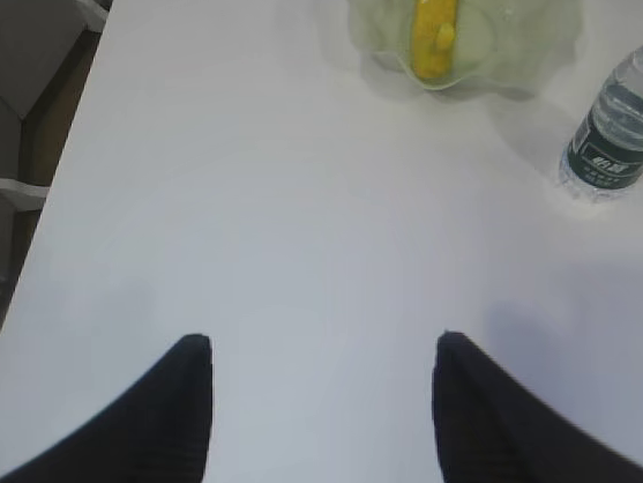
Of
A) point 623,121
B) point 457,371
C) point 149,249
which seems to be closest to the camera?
point 457,371

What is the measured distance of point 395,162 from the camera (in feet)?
1.654

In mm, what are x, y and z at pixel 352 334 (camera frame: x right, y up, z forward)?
(24, -72, 441)

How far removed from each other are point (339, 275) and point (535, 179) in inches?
7.43

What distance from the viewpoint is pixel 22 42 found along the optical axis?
4.164 feet

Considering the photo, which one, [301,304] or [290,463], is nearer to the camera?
[290,463]

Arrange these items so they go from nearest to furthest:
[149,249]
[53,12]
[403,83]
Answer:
[149,249] → [403,83] → [53,12]

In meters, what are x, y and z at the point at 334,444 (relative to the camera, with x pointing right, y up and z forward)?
(0.009, -0.144, 0.409)

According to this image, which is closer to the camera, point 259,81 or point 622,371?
point 622,371

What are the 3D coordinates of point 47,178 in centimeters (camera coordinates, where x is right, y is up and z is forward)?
(-66.8, 15.4, 138.5)

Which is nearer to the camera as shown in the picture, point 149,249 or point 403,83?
point 149,249

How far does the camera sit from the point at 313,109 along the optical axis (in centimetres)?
53.3

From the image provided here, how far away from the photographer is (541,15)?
53.4 centimetres

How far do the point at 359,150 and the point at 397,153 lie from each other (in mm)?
34

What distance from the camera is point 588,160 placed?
0.437 m

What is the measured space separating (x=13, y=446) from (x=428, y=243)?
13.78 inches

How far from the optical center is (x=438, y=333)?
43.9 centimetres

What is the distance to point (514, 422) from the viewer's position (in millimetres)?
85

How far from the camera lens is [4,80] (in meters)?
1.249

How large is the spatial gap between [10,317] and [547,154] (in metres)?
0.470

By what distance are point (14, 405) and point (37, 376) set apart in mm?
25

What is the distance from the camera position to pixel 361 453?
15.98 inches

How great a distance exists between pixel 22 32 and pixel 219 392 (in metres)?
1.175
